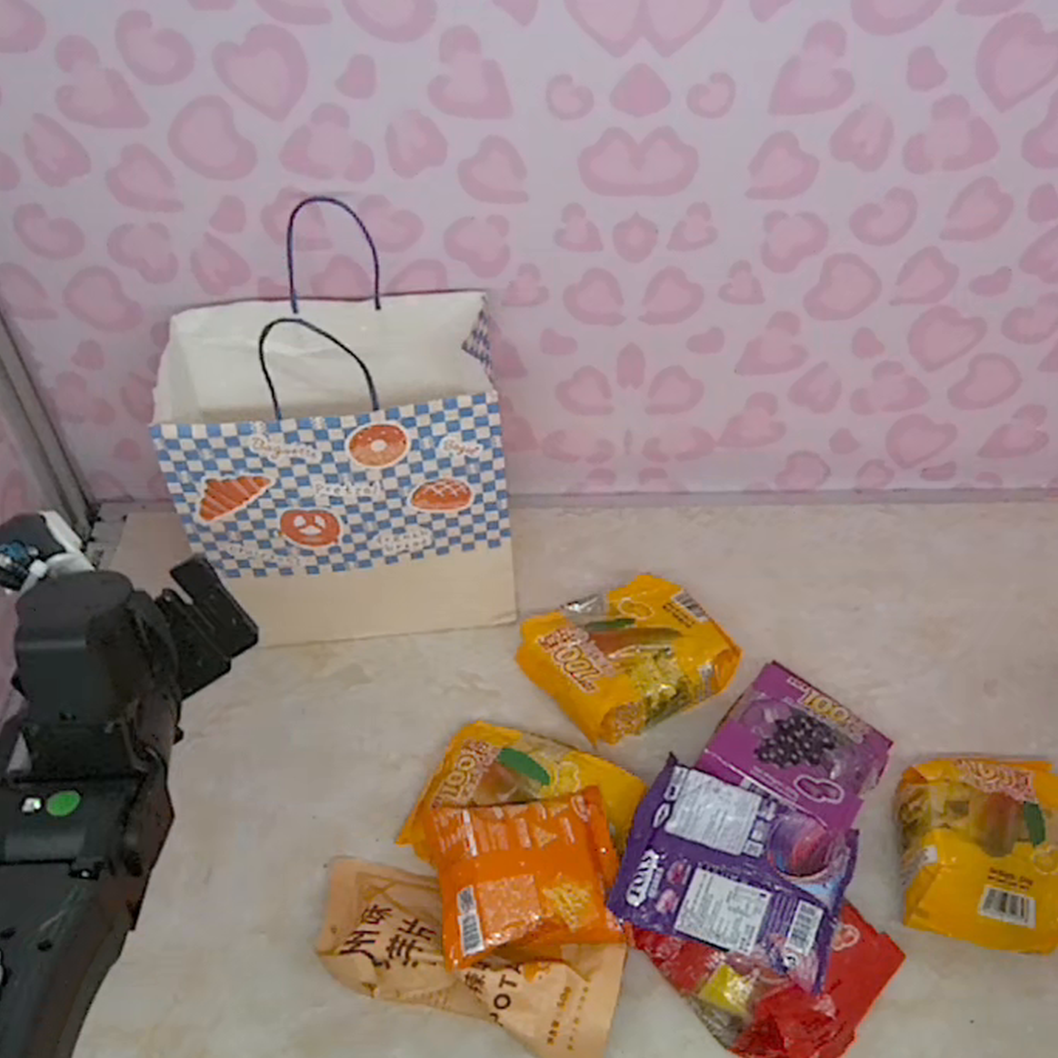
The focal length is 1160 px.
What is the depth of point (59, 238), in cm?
101.3
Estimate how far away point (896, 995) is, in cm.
87.8
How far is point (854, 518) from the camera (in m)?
1.23
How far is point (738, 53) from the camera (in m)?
0.92
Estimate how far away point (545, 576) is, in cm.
117.7
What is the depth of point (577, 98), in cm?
94.1
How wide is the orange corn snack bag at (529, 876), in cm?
14.3
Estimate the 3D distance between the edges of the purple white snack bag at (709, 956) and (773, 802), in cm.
12.9
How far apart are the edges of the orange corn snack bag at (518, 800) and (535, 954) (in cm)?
11.3
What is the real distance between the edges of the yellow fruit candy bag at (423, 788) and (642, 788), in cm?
18.3
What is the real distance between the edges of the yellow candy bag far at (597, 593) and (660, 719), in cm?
14.4
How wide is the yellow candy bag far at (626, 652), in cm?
17.1
